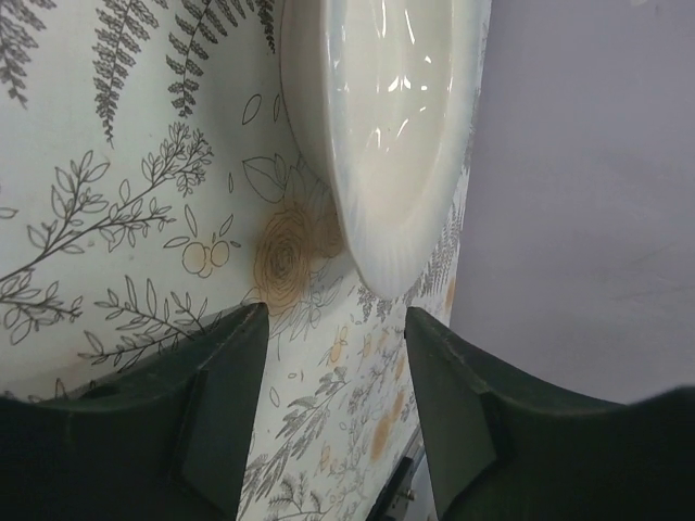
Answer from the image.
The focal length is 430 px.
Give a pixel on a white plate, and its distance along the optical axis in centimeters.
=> x=380, y=109, 21 cm
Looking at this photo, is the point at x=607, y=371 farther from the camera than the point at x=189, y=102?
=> yes
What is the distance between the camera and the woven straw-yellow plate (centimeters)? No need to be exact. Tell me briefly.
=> I can't spot any woven straw-yellow plate.
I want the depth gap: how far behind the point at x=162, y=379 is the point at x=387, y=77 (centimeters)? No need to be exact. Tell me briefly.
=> Depth difference is 12 cm.
